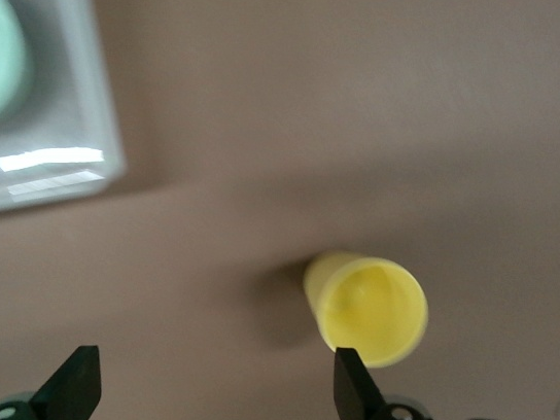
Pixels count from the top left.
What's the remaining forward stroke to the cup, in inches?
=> ~6.4 inches
